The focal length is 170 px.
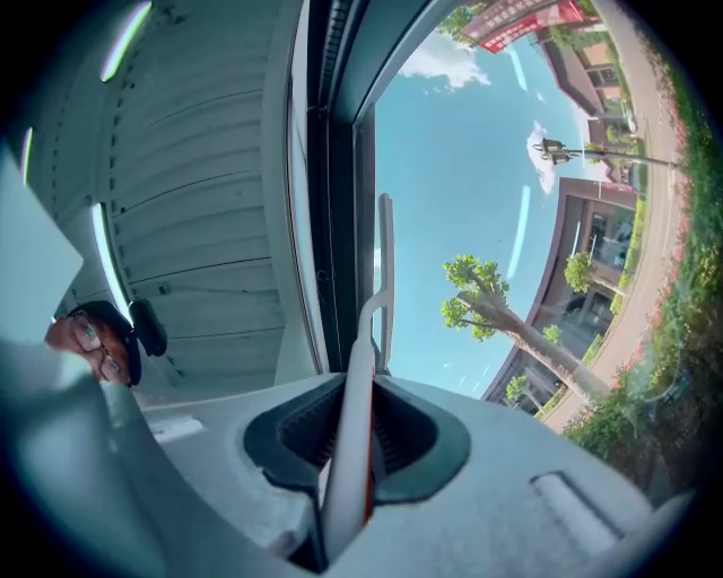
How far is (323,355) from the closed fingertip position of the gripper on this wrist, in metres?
0.45

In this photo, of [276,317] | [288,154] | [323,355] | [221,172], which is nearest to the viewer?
[288,154]

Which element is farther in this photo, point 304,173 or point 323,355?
point 323,355

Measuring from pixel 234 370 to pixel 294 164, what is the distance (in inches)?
85.75

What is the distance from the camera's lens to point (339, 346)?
479mm

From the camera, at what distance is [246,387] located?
170.8 centimetres

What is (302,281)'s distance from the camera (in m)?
0.37

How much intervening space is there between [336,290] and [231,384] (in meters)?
2.28

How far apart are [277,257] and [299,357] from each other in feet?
2.50

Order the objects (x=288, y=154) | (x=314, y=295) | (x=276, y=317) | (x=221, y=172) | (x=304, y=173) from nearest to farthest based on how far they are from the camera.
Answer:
1. (x=288, y=154)
2. (x=304, y=173)
3. (x=314, y=295)
4. (x=221, y=172)
5. (x=276, y=317)

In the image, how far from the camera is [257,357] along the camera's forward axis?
158.5cm

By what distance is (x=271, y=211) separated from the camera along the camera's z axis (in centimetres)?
101.4

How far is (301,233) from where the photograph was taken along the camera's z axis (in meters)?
0.35

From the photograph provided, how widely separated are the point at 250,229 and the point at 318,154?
1.15m

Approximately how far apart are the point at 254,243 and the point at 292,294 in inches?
19.78

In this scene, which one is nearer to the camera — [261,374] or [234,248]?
[234,248]

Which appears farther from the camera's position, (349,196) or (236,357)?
(236,357)

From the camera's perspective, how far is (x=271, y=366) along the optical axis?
1678 mm

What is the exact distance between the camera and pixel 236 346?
1.47 m

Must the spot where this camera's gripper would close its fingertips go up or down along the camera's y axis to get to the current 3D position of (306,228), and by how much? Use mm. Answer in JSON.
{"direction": "up", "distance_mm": 194}

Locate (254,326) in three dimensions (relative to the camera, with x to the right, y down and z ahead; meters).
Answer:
(-1.019, 0.331, 1.446)

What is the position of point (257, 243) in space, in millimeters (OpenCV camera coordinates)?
(-819, -374, 1179)

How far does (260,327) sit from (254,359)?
1.447 feet

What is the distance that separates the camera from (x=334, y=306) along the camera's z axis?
1.379 feet

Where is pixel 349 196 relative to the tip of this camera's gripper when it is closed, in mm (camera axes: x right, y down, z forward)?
(-22, -255, 232)

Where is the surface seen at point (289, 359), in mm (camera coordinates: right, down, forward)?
(-326, 302, 702)
